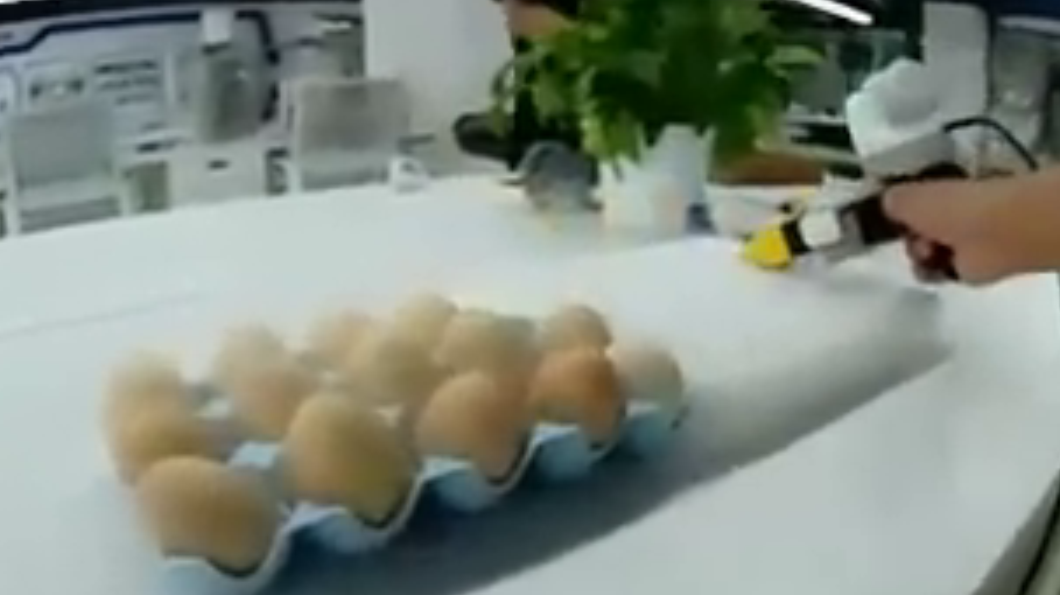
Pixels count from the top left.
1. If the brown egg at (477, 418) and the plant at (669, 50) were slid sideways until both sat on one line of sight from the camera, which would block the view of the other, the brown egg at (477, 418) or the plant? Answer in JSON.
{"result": "the brown egg"}
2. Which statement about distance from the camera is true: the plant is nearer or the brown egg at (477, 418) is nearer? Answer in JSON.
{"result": "the brown egg is nearer"}
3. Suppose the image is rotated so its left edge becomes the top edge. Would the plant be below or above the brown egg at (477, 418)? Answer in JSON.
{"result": "below"}
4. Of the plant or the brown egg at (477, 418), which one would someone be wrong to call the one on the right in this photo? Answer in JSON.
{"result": "the brown egg"}
